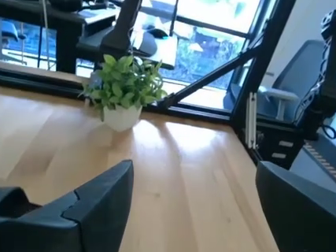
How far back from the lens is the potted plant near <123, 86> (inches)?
About 19.9in.

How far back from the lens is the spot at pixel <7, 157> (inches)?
About 16.6in.

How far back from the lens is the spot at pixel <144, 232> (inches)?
About 14.2in.

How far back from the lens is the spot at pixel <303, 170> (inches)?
About 100.8in.

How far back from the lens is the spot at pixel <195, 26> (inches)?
About 125.7in.

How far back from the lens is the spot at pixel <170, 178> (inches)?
About 18.9in.

